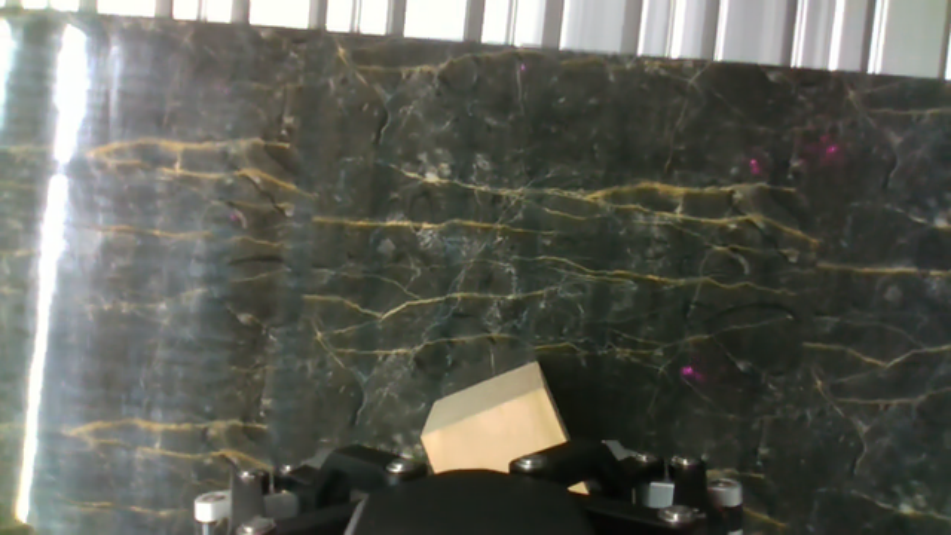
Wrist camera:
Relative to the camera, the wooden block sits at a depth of 28.3 cm.
